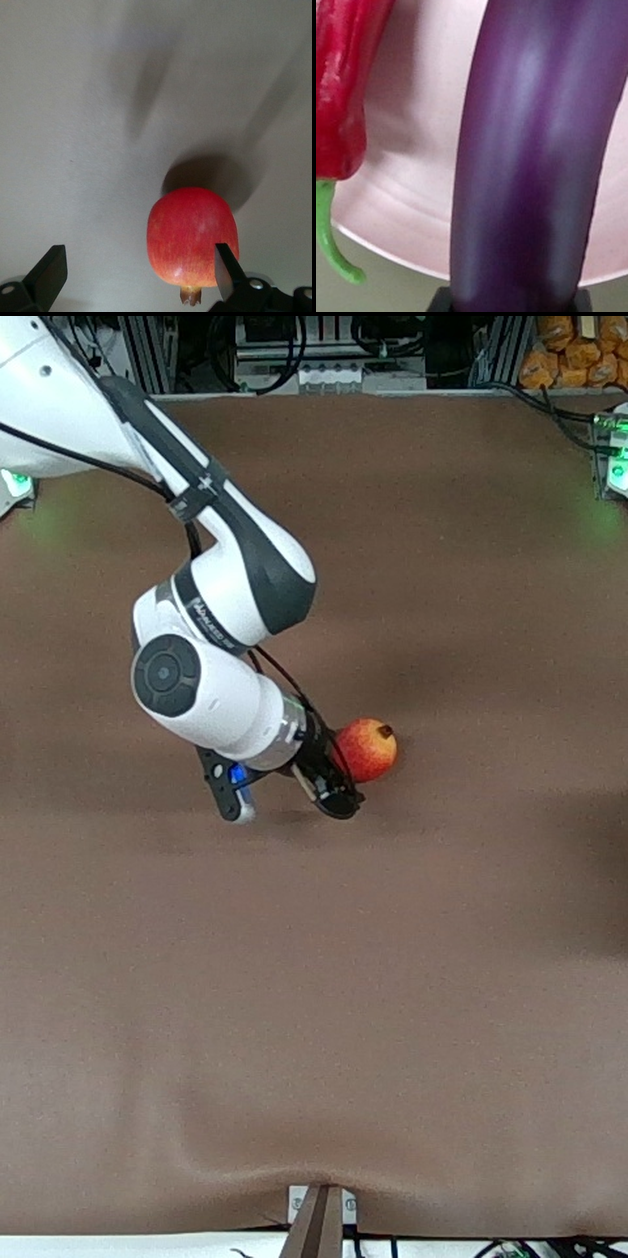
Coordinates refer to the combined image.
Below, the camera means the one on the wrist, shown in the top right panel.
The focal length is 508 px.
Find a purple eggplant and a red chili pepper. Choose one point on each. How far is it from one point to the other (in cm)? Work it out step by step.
Purple eggplant: pixel (552, 101), depth ≈ 10.7 cm
Red chili pepper: pixel (332, 9), depth ≈ 15.1 cm
Offset in the image plane ≈ 7.3 cm
Depth offset = 15.1 - 10.7 = 4.4 cm
Total distance = √(offset in the image plane² + depth offset²) = √(7.3² + 4.4²) = 8.5 cm
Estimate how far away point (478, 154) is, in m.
0.12
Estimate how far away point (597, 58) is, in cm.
10.6
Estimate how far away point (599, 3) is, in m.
0.10
